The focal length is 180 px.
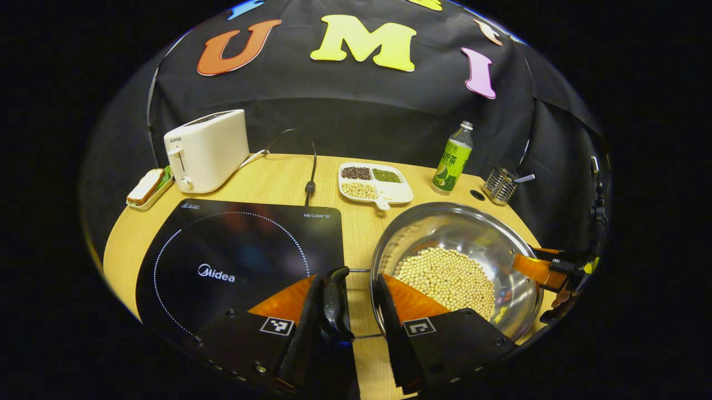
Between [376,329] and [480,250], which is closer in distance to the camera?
[376,329]

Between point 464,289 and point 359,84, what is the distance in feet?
2.060

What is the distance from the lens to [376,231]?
261mm

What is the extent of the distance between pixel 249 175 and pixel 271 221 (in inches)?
8.09

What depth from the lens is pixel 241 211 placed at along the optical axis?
224mm

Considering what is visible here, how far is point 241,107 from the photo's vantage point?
1.412 feet

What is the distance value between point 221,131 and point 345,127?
0.373 m

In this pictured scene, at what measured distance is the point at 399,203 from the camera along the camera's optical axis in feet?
1.036

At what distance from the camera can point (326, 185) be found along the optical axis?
0.349m

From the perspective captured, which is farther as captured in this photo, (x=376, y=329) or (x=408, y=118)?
(x=408, y=118)

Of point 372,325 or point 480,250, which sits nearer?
point 372,325

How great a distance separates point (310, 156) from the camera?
18.28 inches

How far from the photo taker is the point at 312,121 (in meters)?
0.504

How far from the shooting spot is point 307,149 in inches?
21.79

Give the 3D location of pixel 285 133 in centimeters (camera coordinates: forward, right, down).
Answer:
(51.7, -22.6, -26.3)

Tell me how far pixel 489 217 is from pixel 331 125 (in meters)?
0.511

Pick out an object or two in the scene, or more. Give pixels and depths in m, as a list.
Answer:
- toaster (207, 150): 0.230 m

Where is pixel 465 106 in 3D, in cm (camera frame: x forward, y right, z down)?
(45.7, 40.5, -39.6)
